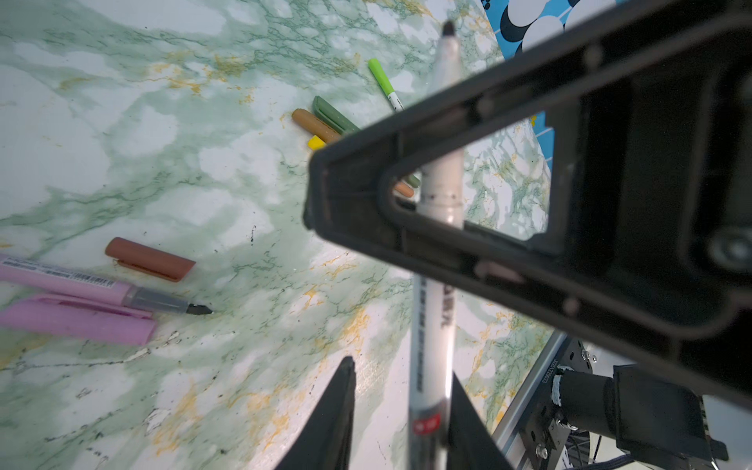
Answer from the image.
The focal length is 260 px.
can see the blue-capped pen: no
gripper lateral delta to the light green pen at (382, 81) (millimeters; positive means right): -7
